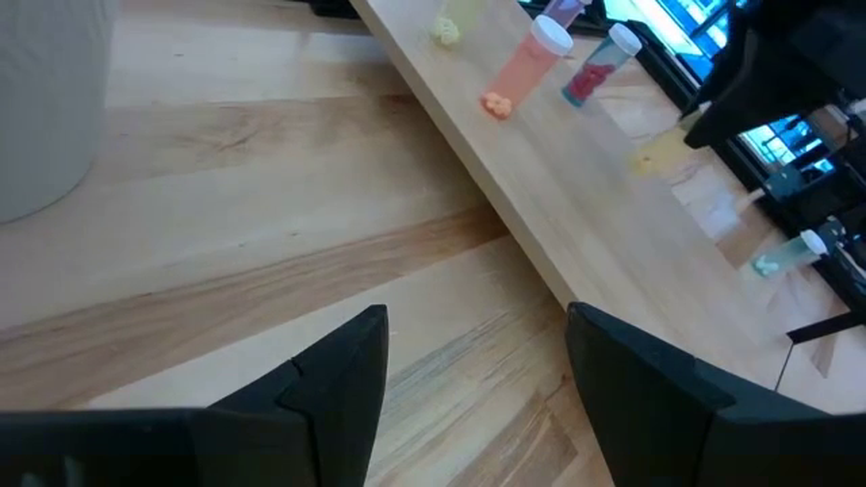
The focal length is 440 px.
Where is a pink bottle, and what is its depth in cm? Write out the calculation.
Position in the image: (545, 45)
Opposite edges: (495, 117), (558, 26)
Size in pixels = √((558 − 495)² + (117 − 26)²) = 111 px
True size ≈ 6.5 cm
Depth = focal length × true size / size in pixels = 440 × 6.5 / 111 = 25.8 cm
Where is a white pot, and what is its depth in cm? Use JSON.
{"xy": [56, 31], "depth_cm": 12.9}
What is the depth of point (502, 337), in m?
0.258
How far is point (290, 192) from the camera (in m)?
0.237
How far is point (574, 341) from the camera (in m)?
0.100
